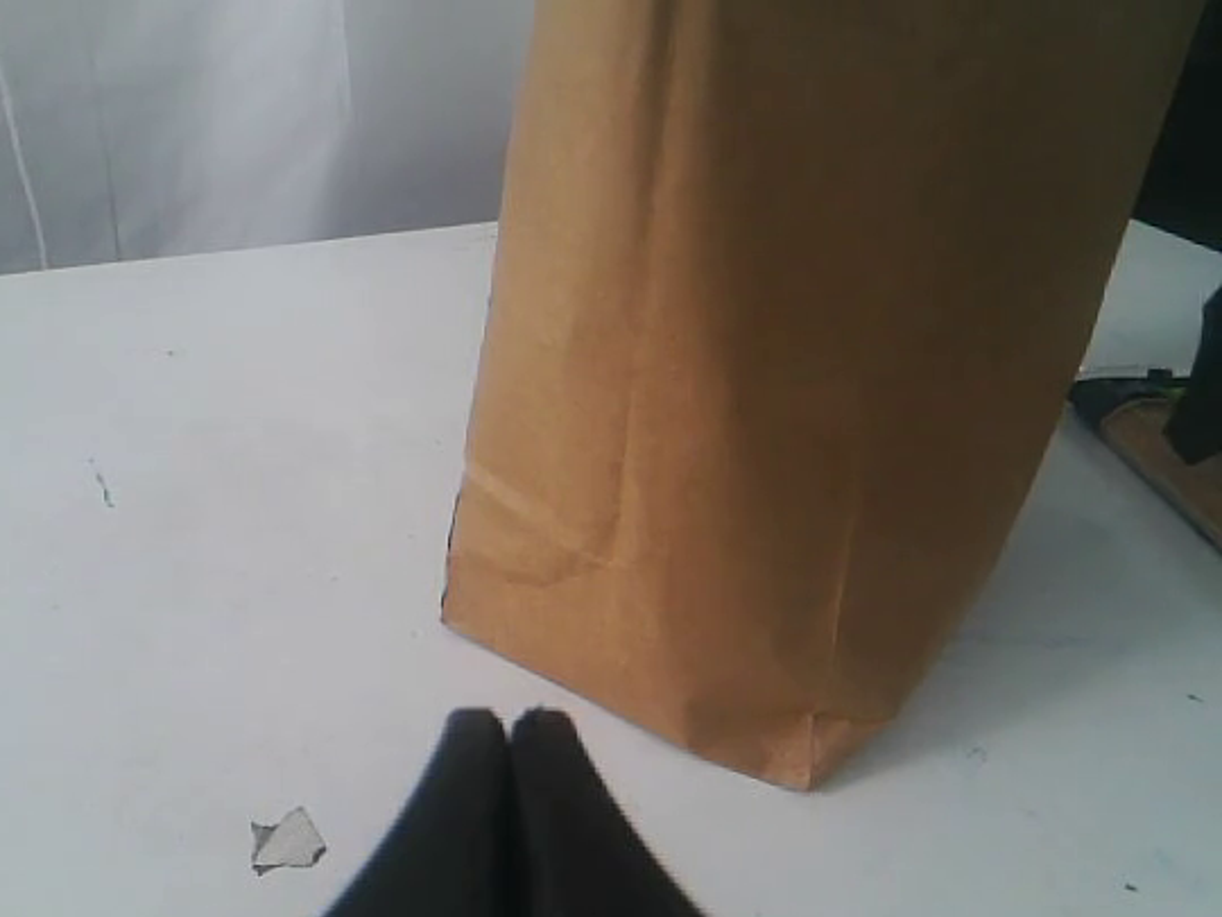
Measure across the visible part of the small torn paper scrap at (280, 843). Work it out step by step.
Actual span ≈ 1.9 cm
Edge pixels: (251, 853), (318, 832)
Span in the image = √((318 - 251)² + (853 - 832)²) = 70 px
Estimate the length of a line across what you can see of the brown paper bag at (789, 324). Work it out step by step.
Actual span ≈ 15.6 cm
Edge pixels: (501, 225), (1057, 416)
Span in the image = √((1057 - 501)² + (416 - 225)²) = 588 px
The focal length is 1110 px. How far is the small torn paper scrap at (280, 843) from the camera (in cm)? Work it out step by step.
Distance = focal length · actual span / span in the image = 1110 · 1.9 / 70 = 30.1 cm
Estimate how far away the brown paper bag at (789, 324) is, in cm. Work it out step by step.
Distance = focal length · actual span / span in the image = 1110 · 15.6 / 588 = 29.4 cm
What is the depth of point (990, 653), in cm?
40.6
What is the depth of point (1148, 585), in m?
0.450
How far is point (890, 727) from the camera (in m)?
0.367
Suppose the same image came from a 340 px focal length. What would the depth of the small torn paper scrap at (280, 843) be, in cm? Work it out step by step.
Distance = focal length · actual span / span in the image = 340 · 1.9 / 70 = 9.2 cm
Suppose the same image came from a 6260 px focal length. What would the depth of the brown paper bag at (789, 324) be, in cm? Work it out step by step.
Distance = focal length · actual span / span in the image = 6260 · 15.6 / 588 = 166.1 cm
